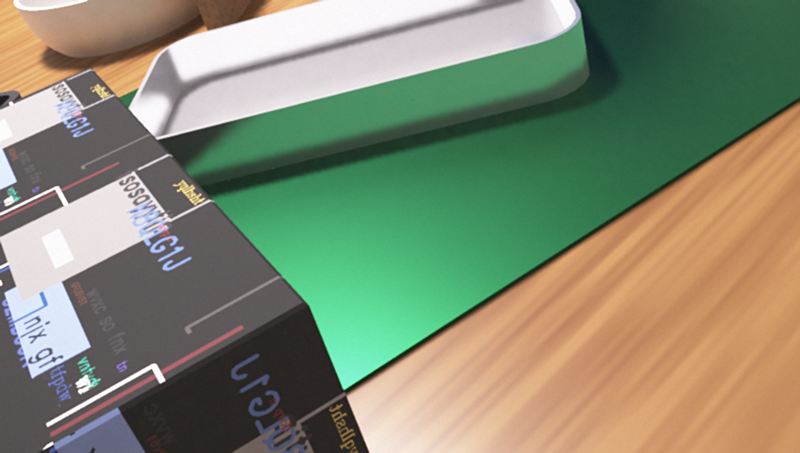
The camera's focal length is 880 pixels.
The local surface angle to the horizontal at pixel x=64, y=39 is 73 deg.
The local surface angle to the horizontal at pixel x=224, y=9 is 90 deg.
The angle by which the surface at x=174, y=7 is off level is 71 deg.
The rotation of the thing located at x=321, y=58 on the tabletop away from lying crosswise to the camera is 2 deg.
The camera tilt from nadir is 57 deg.
